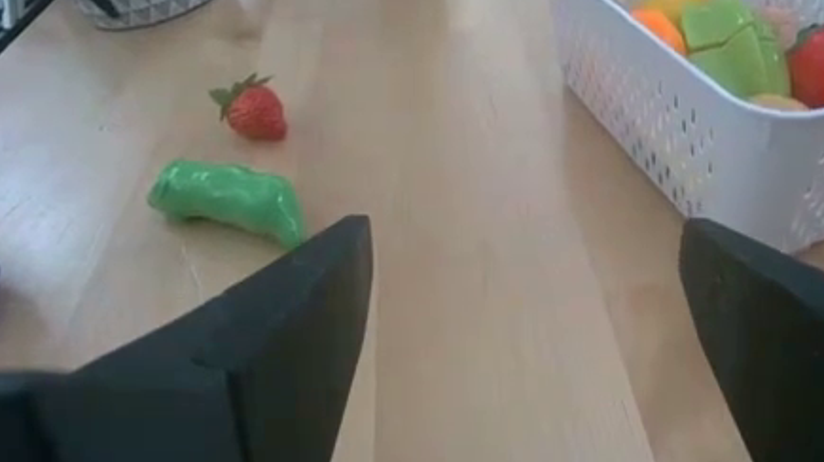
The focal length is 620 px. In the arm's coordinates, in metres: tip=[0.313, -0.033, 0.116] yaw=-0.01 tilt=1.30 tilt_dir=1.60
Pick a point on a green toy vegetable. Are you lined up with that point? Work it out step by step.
Green toy vegetable: at (232, 194)
Spot straight below the gripper: below the image
Offset right in the image ≈ -0.141 m
Offset up in the image ≈ 0.147 m
Image right, in the arm's axes = (cos(yaw), sin(yaw)) = (cos(-0.01), sin(-0.01)) = (1.000, -0.010)
Image up, in the arm's axes = (-sin(yaw), cos(yaw)) = (0.010, 1.000)
Move = offset right · image right + offset up · image up = -0.141 · (1.000, -0.010) + 0.147 · (0.010, 1.000) = (-0.140, 0.148) m
Target = tip + move = (0.313, -0.033) + (-0.140, 0.148) = (0.173, 0.115) m
Length of the move = √((-0.140)² + 0.148²) = 0.204 m
Lined up (within 0.02 m)? 0.204 ≥ 0.02, so no
